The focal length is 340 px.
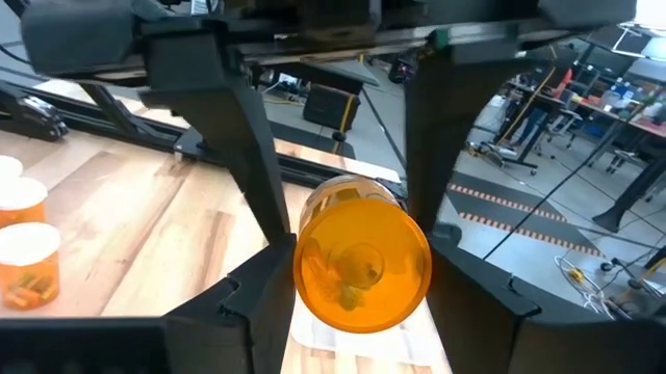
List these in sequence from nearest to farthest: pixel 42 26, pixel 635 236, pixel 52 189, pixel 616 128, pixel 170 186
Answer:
pixel 42 26, pixel 52 189, pixel 170 186, pixel 635 236, pixel 616 128

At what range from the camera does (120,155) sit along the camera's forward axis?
53.1cm

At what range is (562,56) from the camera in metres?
3.430

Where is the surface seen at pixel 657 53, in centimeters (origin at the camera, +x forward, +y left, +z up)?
(412.5, -401.7, 167.1)

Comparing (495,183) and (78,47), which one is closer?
(78,47)

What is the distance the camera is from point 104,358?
3.5cm

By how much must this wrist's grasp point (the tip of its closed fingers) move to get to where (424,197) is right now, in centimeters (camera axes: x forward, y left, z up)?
(2.0, -2.5, 1.5)

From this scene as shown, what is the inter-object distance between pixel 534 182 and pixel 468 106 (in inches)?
178.22

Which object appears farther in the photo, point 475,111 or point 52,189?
point 52,189

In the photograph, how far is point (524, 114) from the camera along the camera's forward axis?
12.788 ft

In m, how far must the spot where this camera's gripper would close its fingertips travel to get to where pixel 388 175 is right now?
0.679

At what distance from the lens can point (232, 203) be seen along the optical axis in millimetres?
520

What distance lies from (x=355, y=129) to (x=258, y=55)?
3624 millimetres

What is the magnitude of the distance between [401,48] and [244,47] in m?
0.056

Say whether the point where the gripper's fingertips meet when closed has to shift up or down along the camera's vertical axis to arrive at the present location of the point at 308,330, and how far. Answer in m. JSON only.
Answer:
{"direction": "down", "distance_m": 0.138}

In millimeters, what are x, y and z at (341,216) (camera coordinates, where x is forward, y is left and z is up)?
(95, -3, -8)

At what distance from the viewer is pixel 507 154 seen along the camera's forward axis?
4167 mm

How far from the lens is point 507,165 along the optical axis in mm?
4224

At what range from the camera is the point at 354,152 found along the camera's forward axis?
3.125 m

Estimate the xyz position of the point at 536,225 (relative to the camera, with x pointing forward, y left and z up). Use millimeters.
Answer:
(2971, -1825, -329)

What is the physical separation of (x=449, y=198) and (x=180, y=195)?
2686 millimetres

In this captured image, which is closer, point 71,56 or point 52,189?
point 71,56

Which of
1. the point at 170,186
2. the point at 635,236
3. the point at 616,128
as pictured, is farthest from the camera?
the point at 616,128

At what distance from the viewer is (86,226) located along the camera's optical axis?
0.392 meters

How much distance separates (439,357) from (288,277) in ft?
1.244

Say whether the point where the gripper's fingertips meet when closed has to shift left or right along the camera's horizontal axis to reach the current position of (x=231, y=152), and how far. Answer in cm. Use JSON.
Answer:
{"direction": "left", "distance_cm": 4.5}

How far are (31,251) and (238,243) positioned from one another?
0.217 m
